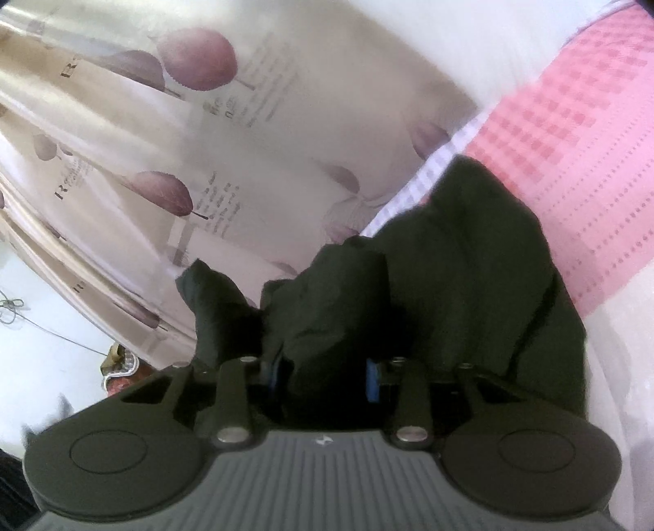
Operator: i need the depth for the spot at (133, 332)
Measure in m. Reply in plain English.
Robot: The spot at (133, 332) lies at roughly 1.121 metres from the camera.
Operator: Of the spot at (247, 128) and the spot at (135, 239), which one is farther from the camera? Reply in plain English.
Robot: Checking the spot at (135, 239) against the spot at (247, 128), the farther from the camera turns out to be the spot at (135, 239).
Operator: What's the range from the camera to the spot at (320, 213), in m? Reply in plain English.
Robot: In camera coordinates, the spot at (320, 213) has a depth of 0.545 metres.
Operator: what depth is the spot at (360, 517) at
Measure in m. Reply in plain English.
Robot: The range from the camera to the spot at (360, 517) is 0.036 metres.
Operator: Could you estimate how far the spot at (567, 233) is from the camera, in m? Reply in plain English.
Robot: The spot at (567, 233) sits 0.147 metres from the camera.
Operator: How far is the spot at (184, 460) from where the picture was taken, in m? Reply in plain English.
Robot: The picture puts the spot at (184, 460) at a depth of 0.045 metres.
